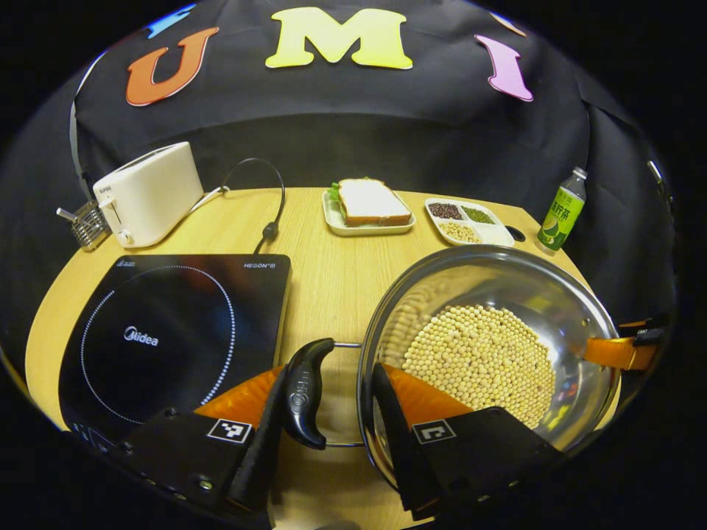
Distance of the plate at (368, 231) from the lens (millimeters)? 350
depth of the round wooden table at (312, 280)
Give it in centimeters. 28.0
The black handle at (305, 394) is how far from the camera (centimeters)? 10.5
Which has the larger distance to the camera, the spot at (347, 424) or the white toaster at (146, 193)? white toaster at (146, 193)
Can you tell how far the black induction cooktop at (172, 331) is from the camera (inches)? 5.9
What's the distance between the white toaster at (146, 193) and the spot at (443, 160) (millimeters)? 656
